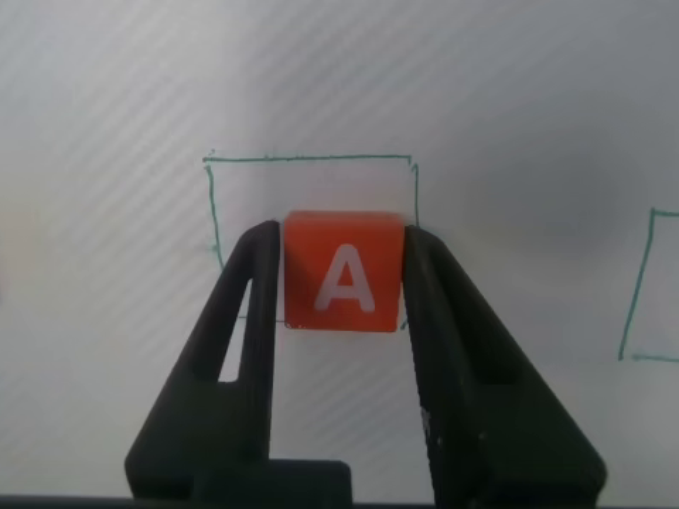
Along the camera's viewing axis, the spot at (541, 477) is 66 millimetres out.
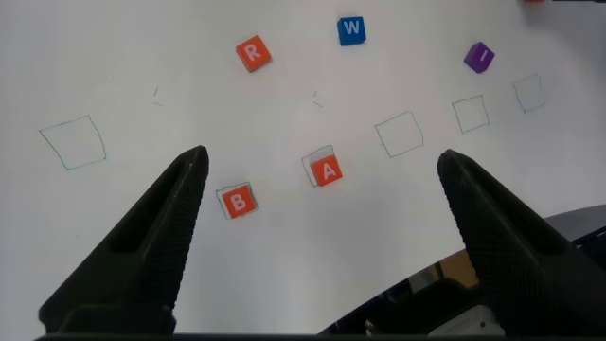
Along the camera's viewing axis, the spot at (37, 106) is 317 millimetres out.
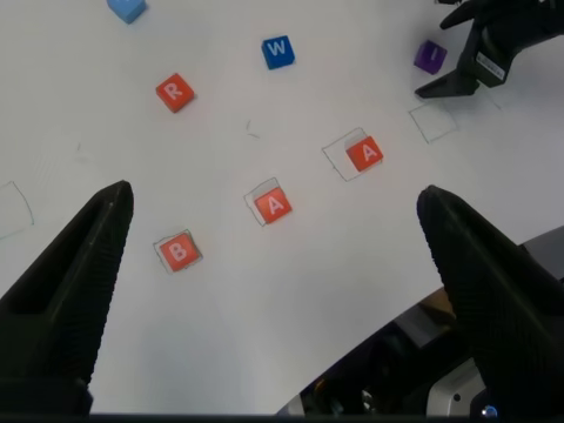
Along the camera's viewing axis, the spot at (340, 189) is 445 millimetres out.
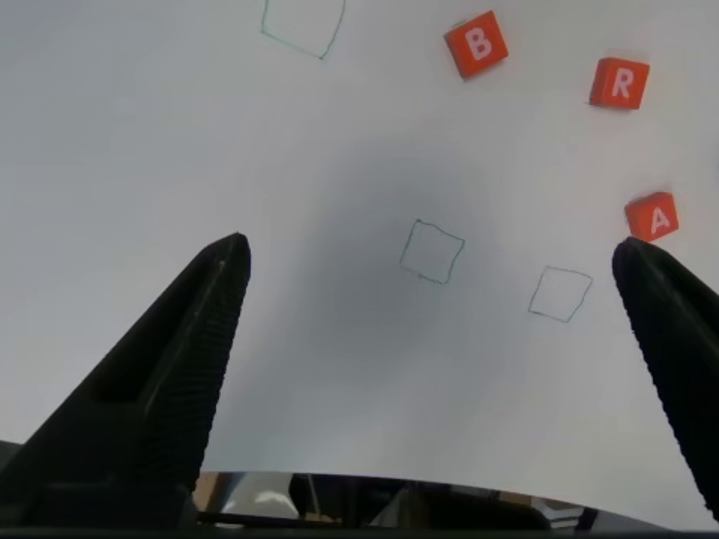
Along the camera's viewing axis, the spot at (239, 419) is 377 millimetres out.
